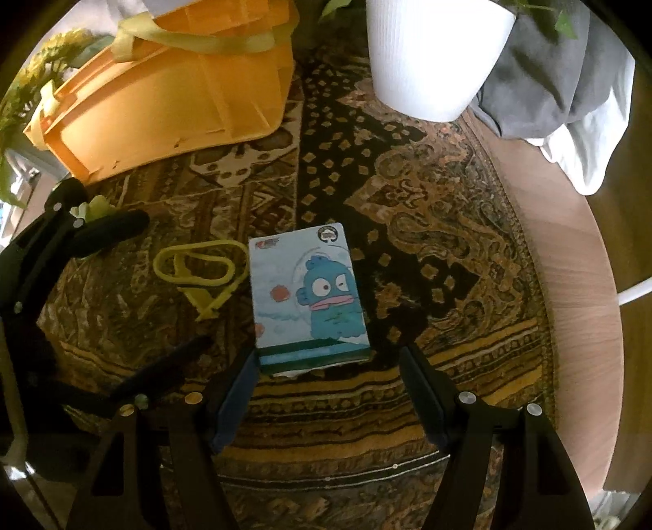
In the depth comparison of the spot at (450, 248) and the spot at (258, 411), the closer one is the spot at (258, 411).
Between the spot at (273, 456) and the spot at (485, 330), the greater distance from the camera belongs to the spot at (485, 330).
Relative to the camera, the spot at (327, 198) sits at a depth of 17 centimeters.
Comparing how far the spot at (453, 333) and the spot at (503, 241) are from the camera, the nearer is the spot at (453, 333).
In the real scene, the spot at (485, 330) and the spot at (450, 248) are separated by 6 centimeters, point to point.
The straight-line distance between the spot at (503, 241) and the spot at (273, 456) is 22 centimeters.
The distance separating the spot at (453, 333) and the spot at (258, 411) is roughly 12 centimeters.
